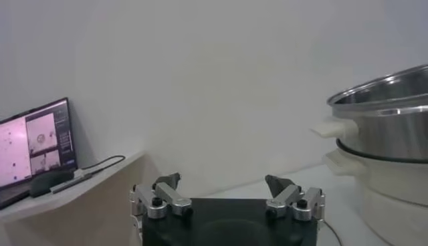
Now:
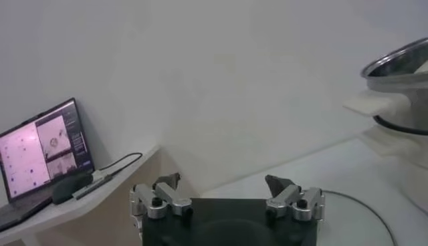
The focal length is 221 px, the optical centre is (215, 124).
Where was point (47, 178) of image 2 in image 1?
[29, 174]
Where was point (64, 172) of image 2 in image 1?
[47, 168]
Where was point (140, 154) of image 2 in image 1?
[123, 157]
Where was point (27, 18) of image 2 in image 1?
[33, 19]
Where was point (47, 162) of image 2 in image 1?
[31, 157]
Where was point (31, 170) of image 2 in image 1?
[14, 164]
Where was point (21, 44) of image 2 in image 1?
[24, 42]
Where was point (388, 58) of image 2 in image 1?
[353, 91]
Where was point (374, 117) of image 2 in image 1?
[336, 140]
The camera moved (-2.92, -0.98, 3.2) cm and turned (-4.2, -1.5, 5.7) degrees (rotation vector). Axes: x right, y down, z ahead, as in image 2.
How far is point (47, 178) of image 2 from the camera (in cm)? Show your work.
Same point in image 1: (29, 174)
Lens distortion: small
Without the rotation = (29, 174) rotated by (4.2, 1.5, -5.7) degrees = (46, 174)
Disparity in y = 174 − 178 = -4 px, too small to triangulate
Estimated depth ≈ 72.1 cm
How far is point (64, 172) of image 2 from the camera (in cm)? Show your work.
Same point in image 1: (47, 168)
Lens distortion: small
Without the rotation = (47, 168) rotated by (4.2, 1.5, -5.7) degrees = (62, 166)
Disparity in y = 166 − 172 = -6 px, too small to triangulate
Estimated depth ≈ 70.7 cm
